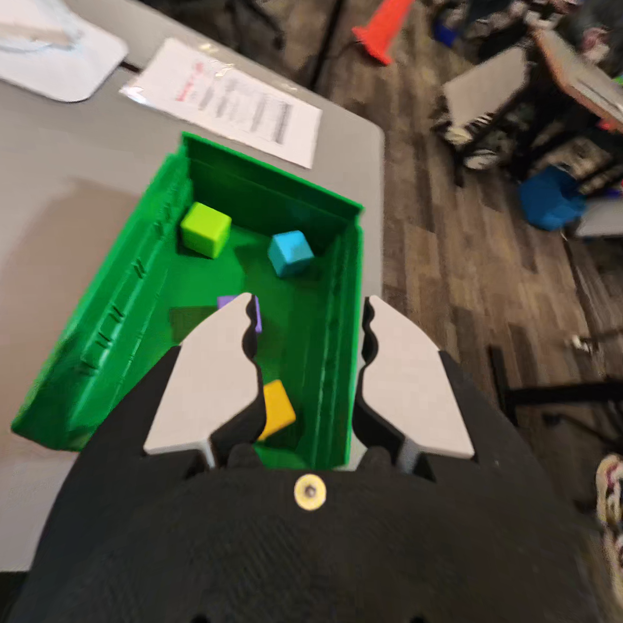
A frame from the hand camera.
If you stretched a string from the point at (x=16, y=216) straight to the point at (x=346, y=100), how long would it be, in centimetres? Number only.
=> 222.6
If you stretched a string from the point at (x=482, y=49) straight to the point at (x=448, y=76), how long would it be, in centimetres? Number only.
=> 119.2
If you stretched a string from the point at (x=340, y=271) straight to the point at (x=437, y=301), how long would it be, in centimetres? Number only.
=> 133.9
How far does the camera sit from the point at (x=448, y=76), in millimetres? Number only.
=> 2745
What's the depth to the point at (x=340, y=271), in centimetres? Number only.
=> 31.4
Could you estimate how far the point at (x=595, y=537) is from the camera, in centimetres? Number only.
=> 124.1
